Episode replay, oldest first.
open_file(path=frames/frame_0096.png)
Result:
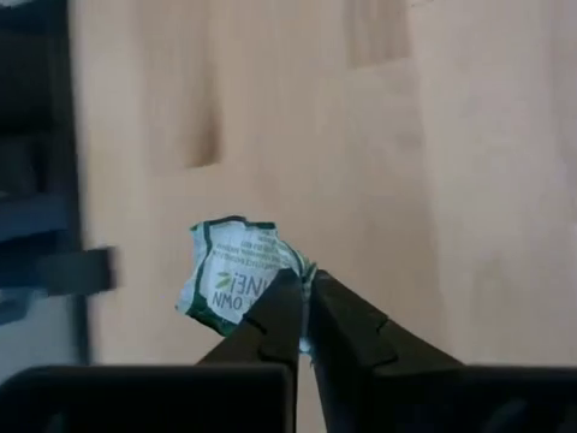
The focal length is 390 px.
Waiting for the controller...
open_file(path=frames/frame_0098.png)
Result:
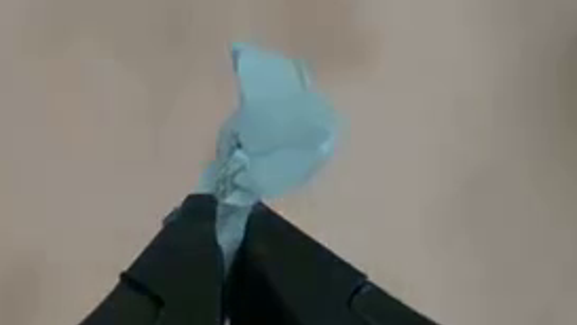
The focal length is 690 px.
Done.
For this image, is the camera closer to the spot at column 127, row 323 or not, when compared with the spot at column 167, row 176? Yes.
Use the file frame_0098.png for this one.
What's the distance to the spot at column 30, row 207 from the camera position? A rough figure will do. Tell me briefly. 248 mm or so.
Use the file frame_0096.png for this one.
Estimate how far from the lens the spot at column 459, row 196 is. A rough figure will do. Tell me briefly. The depth is 162 mm.
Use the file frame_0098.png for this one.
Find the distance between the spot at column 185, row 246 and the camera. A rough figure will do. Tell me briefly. Maybe 85 mm.
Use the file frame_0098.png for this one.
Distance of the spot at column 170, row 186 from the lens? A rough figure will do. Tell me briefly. Close to 261 mm.
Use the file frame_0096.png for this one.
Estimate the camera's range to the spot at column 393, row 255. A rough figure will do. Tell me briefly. Around 169 mm.
